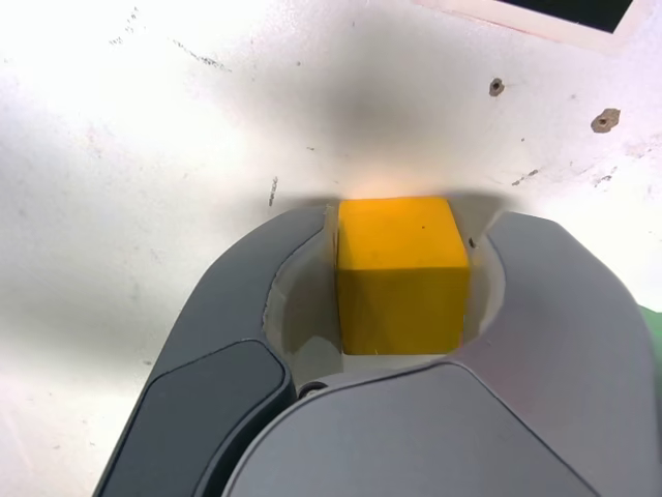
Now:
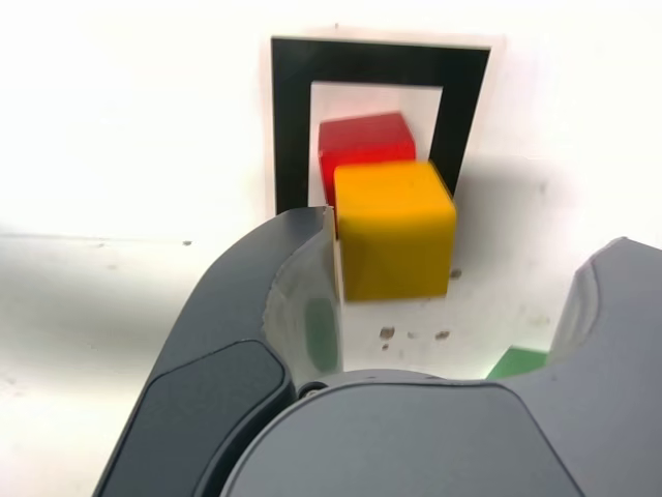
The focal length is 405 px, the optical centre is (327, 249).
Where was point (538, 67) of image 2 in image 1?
out of view
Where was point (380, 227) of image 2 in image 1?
moved
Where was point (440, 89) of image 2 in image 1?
out of view
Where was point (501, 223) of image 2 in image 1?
out of view
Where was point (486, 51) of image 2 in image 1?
out of view
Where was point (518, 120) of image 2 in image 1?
out of view
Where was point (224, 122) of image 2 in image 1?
out of view
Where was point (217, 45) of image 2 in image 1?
out of view
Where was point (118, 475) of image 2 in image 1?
on the gripper
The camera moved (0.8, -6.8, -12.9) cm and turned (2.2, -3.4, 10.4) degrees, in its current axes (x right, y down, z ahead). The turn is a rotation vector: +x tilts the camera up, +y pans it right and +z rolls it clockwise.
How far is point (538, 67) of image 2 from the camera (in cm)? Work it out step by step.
In image 1: out of view, so can't triangulate
Depth by eye: about 18.4 cm
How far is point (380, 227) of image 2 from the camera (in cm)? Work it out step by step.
In image 1: it moved, so can't triangulate
Depth by eye: about 13.6 cm
